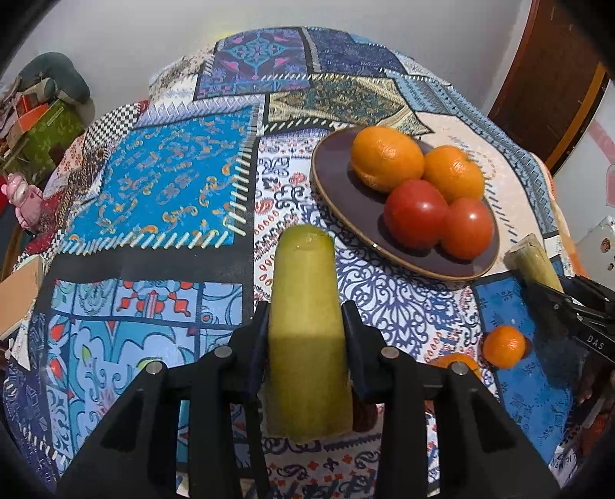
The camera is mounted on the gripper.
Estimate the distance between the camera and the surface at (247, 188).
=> 7.3 inches.
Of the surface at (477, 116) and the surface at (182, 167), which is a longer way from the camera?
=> The surface at (477, 116).
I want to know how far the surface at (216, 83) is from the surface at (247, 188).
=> 11.7 inches.
